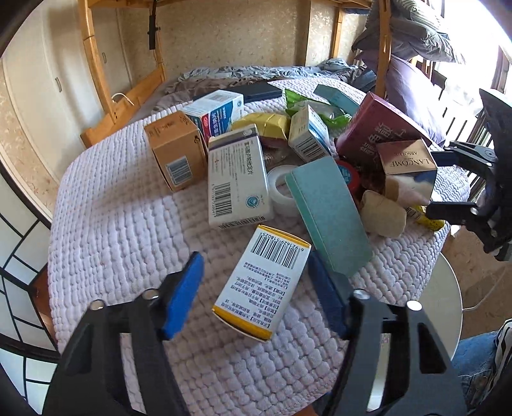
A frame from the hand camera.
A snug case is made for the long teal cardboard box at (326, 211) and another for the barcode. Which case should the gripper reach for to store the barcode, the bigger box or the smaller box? the smaller box
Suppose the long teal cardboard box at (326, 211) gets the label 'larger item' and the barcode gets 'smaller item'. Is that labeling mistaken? no
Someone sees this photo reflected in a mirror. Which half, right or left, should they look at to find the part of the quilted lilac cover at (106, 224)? right
